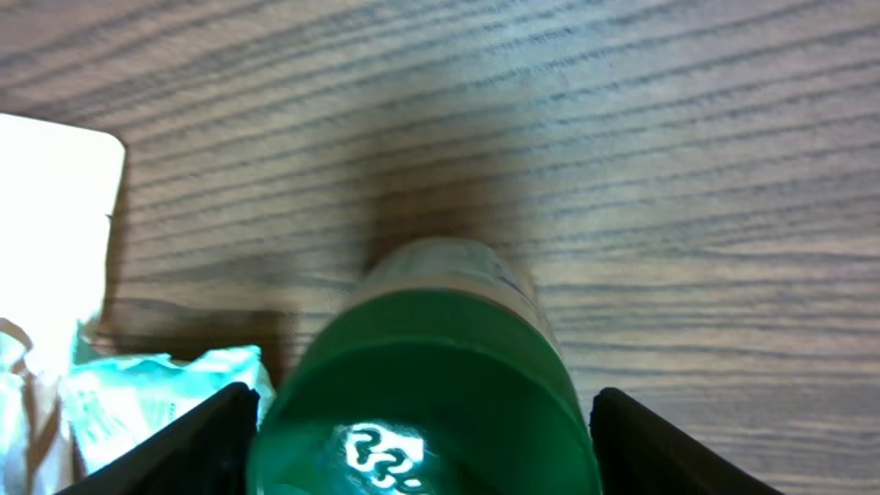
range to the smooth green plastic lid from gripper tips: 2.1 centimeters
